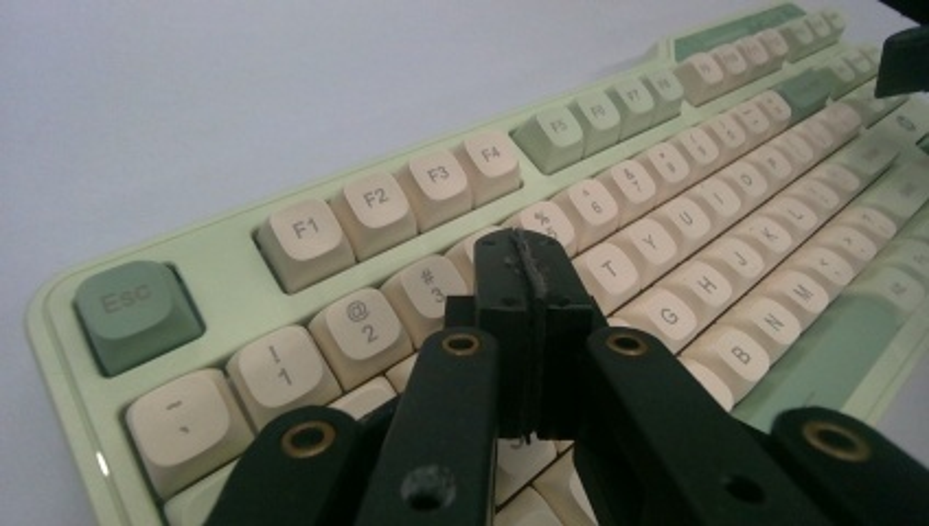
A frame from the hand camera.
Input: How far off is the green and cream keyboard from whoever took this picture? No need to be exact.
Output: About 0.16 m.
